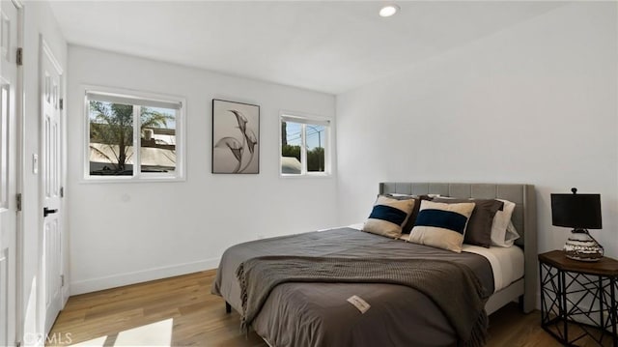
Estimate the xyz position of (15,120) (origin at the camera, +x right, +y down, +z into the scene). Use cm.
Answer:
(-159, -29, 164)

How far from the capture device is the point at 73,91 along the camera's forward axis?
9.95 feet

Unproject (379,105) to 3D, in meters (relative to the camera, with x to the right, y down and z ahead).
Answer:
(0.98, -0.94, 4.20)

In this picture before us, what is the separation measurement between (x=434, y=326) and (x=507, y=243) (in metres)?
1.39

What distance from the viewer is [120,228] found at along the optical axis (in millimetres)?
3264

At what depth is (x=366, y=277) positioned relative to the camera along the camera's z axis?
178cm

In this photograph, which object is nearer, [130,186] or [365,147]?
[130,186]

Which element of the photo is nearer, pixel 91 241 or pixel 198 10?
pixel 198 10

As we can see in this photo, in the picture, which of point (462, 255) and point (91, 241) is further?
point (91, 241)

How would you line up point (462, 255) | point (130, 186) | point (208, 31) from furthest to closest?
1. point (130, 186)
2. point (208, 31)
3. point (462, 255)

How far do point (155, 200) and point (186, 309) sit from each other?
138 cm

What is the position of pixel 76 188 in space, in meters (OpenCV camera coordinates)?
(-2.34, 0.16, 3.06)

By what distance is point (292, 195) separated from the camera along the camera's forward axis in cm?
456

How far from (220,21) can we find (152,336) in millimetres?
2576

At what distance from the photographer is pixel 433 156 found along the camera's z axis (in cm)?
353

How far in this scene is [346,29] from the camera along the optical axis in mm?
2791

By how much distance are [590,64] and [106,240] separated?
467cm

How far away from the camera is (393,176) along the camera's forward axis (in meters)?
4.00

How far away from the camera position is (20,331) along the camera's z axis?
1.66 m

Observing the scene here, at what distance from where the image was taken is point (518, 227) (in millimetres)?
2654

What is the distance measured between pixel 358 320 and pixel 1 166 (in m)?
1.86

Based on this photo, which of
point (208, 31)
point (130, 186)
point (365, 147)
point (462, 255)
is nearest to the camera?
point (462, 255)

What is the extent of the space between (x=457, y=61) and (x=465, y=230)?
6.04 feet
